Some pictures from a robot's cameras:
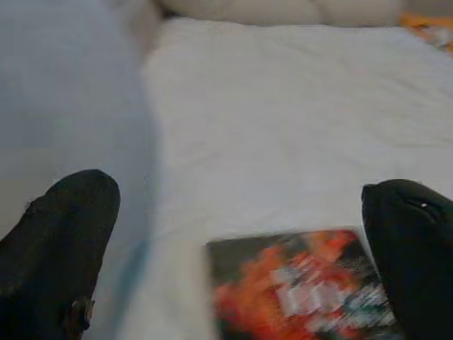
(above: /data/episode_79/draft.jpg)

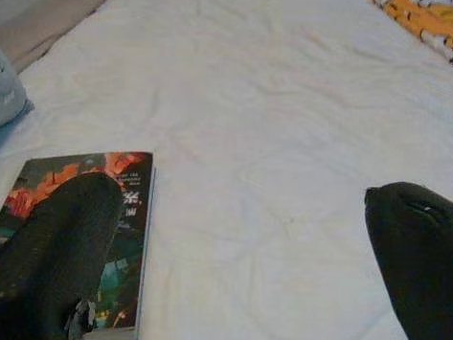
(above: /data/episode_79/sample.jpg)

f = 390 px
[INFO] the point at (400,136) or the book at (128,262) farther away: The point at (400,136)
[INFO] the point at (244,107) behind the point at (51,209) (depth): 48.6 cm
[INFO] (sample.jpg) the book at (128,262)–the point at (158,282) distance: 3.1 cm
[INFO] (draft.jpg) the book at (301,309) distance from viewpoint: 30.9 cm
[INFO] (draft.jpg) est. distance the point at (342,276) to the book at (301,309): 5.1 cm
